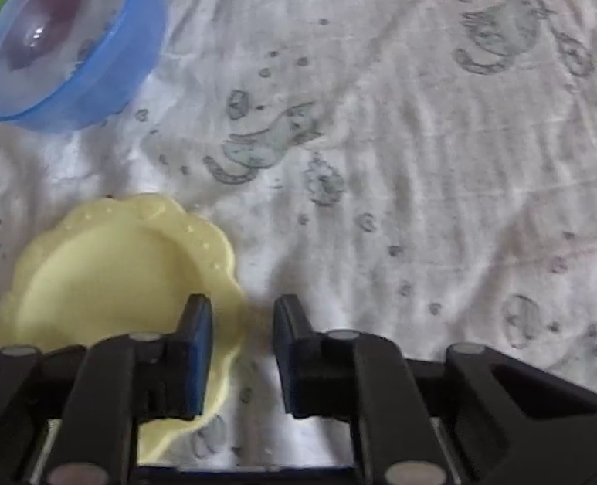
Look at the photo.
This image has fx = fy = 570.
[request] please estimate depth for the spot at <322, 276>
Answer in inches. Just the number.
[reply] 7
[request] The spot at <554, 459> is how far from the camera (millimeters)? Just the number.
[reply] 61
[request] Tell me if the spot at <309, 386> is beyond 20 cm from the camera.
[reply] Nope
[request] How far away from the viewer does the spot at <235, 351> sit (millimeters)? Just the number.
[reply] 175
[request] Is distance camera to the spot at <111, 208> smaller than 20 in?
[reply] Yep
